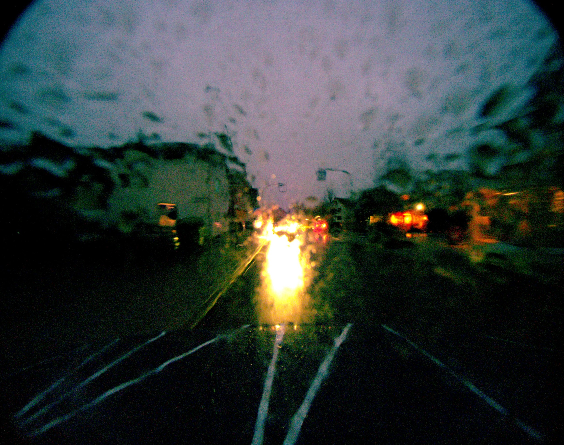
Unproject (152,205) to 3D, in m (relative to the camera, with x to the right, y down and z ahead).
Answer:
(-9.69, -1.45, 14.72)

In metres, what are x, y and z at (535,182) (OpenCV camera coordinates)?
(10.80, -1.82, 8.49)

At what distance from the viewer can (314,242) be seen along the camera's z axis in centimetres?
1508

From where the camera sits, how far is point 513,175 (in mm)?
9203

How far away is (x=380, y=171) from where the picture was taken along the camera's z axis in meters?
12.7

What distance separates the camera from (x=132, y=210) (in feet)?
47.9

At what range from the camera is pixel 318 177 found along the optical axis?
16.3m

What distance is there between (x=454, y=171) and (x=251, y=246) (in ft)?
157

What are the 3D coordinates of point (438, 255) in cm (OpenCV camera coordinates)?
(704, 139, 894)

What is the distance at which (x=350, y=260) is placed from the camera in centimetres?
806

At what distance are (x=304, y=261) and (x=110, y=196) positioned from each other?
15235mm

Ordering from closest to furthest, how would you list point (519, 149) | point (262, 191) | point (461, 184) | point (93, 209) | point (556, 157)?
point (556, 157) < point (519, 149) < point (93, 209) < point (262, 191) < point (461, 184)

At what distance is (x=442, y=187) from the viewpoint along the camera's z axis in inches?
1449

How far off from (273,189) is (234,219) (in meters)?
8.36

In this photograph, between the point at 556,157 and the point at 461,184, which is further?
the point at 461,184

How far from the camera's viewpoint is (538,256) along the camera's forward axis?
172 inches

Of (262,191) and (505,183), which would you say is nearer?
(505,183)

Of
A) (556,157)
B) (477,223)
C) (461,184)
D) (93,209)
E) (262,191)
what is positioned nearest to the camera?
(556,157)

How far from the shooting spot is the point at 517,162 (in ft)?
29.1

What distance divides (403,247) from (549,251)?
22.9 ft

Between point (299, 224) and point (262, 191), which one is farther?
point (299, 224)

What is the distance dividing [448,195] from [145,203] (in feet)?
154

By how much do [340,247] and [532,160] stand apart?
9.04 m
